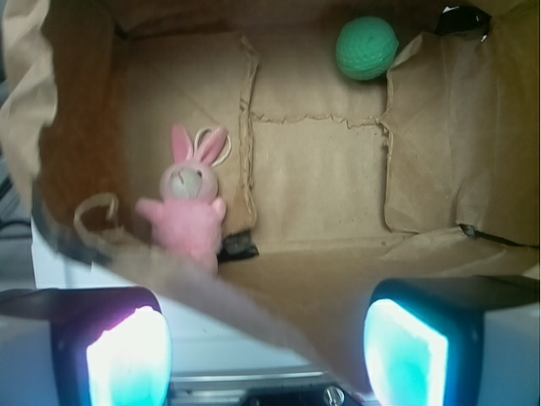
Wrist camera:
the point at <286, 225> z distance from camera: 20.8 cm
depth at the point at <421, 68>: 19.7 cm
depth of the point at <141, 158>: 20.5 cm
the point at <114, 137> z-depth: 20.1 cm
the point at <187, 14> depth (from camera): 19.3 cm
